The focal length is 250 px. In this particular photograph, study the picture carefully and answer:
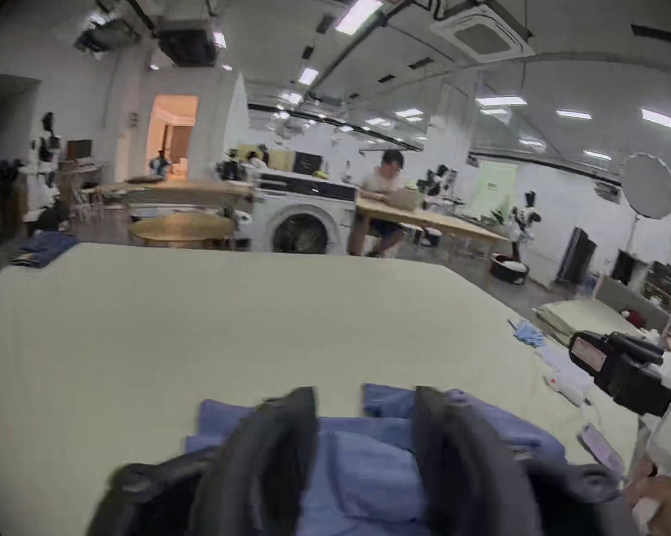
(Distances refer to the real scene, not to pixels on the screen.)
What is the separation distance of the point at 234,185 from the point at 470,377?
1475 mm

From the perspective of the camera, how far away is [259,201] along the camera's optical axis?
4.051 ft

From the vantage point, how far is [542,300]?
9.475ft

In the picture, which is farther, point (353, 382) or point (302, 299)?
point (302, 299)

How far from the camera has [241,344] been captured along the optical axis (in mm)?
415

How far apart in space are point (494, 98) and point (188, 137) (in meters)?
6.75

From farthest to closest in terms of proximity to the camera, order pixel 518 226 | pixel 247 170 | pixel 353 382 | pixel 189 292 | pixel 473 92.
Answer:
1. pixel 473 92
2. pixel 518 226
3. pixel 247 170
4. pixel 189 292
5. pixel 353 382

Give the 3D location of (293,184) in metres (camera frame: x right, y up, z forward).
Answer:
(-0.223, 0.435, 1.252)

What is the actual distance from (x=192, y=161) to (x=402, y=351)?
6.12 metres

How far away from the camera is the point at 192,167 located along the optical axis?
15.968 ft

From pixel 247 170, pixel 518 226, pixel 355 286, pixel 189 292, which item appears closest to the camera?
pixel 189 292

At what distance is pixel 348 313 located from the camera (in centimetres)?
59.8

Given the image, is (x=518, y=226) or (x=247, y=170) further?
(x=518, y=226)

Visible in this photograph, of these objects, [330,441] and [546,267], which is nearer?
[330,441]

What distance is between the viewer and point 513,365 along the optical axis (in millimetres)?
469

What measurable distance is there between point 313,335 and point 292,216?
0.96m

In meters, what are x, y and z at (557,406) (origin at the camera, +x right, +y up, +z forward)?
(0.473, -0.299, 0.329)

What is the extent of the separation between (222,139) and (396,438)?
6.25 m

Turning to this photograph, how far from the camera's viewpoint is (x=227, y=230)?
149.6cm

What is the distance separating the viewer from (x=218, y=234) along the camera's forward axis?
1415 millimetres

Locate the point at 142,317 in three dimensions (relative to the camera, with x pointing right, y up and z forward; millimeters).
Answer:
(-396, -93, 403)

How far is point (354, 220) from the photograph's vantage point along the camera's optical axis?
1.46 metres

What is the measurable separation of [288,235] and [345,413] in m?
1.17
